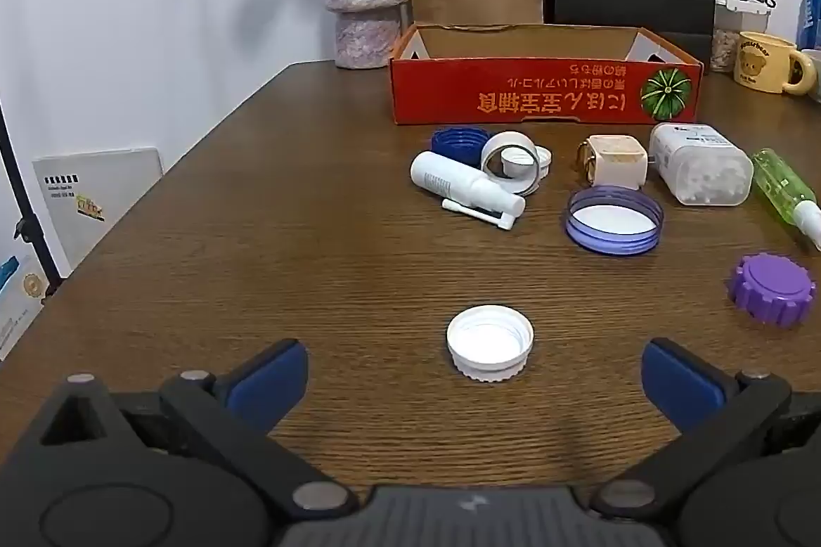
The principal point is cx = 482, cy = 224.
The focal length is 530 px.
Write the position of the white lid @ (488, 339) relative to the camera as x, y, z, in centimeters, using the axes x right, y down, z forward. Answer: (0.6, 5.9, 24.4)
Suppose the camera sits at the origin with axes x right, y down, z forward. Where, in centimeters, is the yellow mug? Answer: (42.8, -22.7, 66.7)
